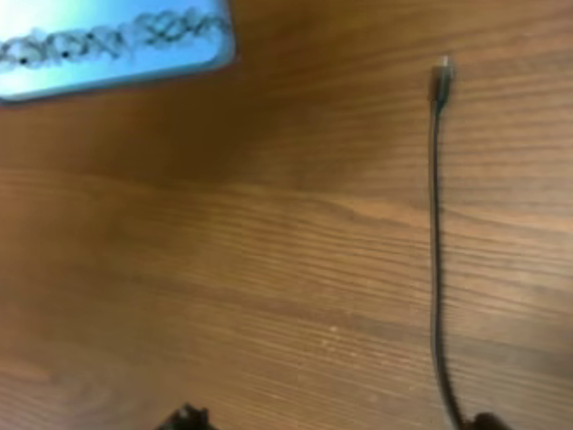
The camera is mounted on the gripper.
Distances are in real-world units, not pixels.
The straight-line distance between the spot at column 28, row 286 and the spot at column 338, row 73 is 32.0cm.
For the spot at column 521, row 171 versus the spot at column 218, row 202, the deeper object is the spot at column 218, row 202.
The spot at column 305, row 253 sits 36.5cm from the camera.
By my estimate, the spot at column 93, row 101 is 48.1cm from the camera.
